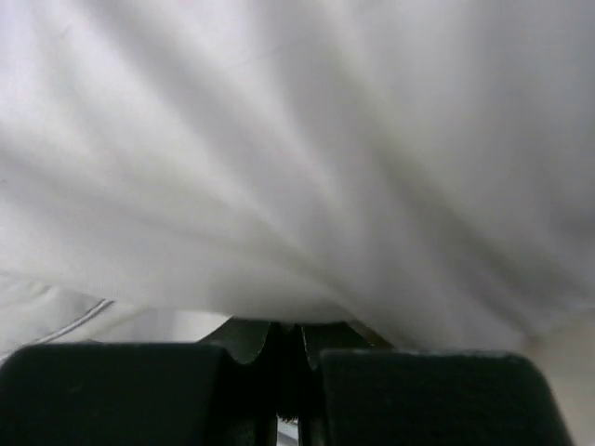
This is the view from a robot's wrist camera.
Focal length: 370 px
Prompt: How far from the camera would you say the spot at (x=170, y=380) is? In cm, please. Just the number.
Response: 3.2

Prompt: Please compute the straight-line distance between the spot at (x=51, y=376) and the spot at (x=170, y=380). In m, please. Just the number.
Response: 0.011

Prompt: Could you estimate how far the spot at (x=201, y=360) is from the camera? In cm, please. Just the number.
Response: 3.3

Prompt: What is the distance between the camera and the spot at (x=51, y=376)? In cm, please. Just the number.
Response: 3.2

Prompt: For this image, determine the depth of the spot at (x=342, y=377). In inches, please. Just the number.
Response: 1.3

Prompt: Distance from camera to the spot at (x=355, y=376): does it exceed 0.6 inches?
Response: Yes.

